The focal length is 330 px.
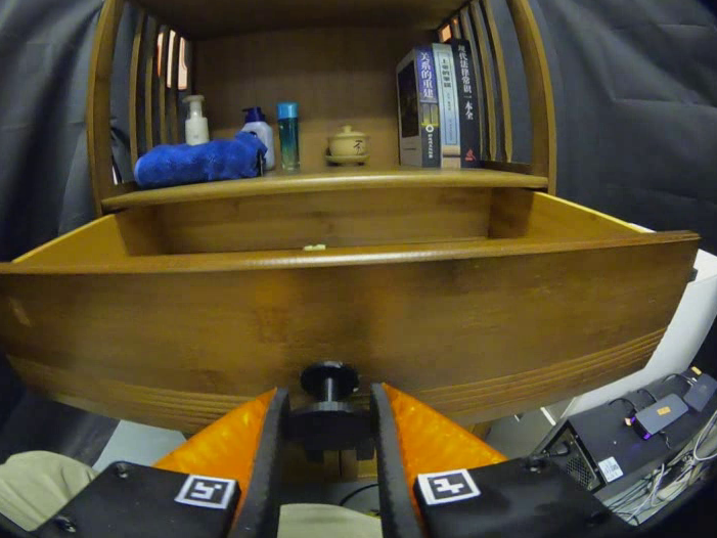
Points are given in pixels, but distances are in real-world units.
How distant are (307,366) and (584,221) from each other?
0.272 metres

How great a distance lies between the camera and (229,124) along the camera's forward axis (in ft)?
1.814

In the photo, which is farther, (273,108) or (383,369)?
(273,108)

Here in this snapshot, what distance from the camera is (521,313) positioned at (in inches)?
5.74

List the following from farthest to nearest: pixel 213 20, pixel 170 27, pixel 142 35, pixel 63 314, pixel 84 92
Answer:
pixel 84 92 > pixel 213 20 > pixel 170 27 > pixel 142 35 > pixel 63 314

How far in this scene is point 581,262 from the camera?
0.452 ft

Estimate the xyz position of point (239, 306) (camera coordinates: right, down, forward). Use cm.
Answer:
(-4.9, 1.8, 13.2)

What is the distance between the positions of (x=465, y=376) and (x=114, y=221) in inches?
14.34

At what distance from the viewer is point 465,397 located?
16.4 cm

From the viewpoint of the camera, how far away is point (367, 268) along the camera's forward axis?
0.130 m

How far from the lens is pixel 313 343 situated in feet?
0.465

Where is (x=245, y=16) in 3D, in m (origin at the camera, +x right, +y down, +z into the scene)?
(-0.187, -0.513, 0.400)

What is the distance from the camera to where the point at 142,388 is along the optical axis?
5.77 inches

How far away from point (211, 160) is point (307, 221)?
0.150 metres

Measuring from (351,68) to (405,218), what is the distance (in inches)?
15.21

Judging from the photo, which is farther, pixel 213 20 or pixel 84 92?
pixel 84 92

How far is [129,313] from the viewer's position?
0.128 meters

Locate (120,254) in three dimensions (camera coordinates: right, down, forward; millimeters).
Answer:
(-262, -17, 303)

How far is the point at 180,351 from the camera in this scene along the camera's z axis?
138 mm

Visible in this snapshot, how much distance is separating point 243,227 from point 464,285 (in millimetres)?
346

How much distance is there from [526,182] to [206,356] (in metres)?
0.351

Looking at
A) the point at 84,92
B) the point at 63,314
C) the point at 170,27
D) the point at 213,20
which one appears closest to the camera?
the point at 63,314

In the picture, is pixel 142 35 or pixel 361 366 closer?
pixel 361 366
